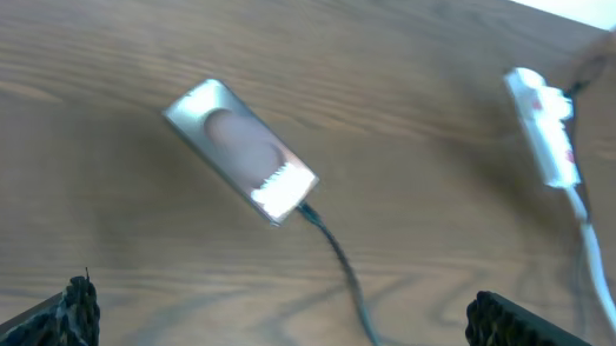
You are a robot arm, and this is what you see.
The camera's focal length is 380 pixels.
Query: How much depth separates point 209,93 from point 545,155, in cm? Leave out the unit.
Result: 19.7
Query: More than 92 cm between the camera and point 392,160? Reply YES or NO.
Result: NO.
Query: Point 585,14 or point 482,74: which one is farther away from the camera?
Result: point 585,14
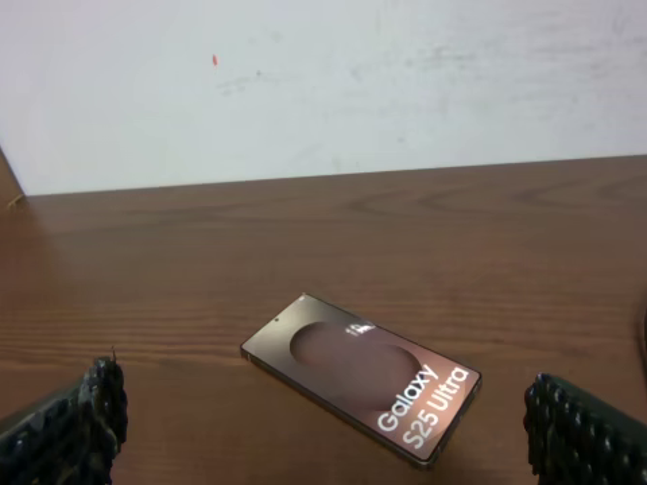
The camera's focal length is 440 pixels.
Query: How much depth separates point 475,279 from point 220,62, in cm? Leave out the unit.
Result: 17.9
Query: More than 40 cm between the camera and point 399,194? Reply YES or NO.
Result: YES.
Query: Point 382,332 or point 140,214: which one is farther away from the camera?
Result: point 140,214
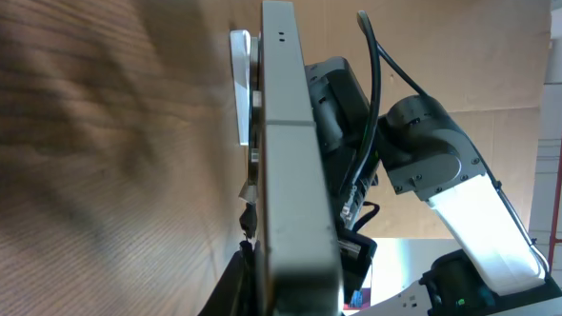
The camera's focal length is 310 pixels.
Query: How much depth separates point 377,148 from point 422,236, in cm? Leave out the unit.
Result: 72.8
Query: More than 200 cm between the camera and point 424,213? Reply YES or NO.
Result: NO.
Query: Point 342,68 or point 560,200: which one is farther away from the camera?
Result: point 560,200
